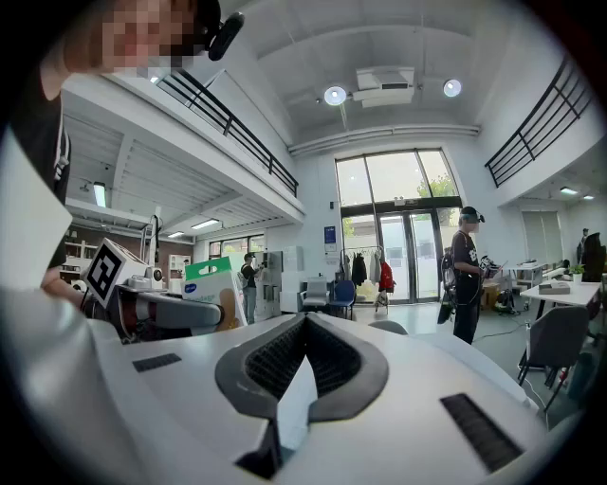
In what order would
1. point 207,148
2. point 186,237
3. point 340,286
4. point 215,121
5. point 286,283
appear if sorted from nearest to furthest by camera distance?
point 207,148, point 215,121, point 340,286, point 286,283, point 186,237

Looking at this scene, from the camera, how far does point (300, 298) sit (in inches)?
134.74

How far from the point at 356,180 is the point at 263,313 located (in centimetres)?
473.8

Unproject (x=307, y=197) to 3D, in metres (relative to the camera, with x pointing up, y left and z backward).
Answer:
(1.328, -0.020, -4.112)

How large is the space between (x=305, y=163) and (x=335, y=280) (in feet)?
12.274

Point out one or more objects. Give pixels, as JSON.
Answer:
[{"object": "bandage box", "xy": [213, 289]}]

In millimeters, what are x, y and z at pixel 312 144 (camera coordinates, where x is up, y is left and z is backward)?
(3060, -168, -3947)

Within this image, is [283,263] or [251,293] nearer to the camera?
[251,293]

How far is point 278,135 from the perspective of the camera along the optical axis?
144.69 inches

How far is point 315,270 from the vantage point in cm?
373.9

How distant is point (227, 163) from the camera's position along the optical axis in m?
1.733

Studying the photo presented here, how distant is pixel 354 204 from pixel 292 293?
9.694ft

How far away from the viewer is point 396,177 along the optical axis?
3.604m

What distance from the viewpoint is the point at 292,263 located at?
365.0 centimetres

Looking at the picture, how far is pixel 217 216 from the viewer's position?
144.50 inches

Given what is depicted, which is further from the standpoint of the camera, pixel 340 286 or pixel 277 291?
pixel 277 291

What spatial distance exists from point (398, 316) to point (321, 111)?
5967mm

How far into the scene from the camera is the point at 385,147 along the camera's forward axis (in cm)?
363.9
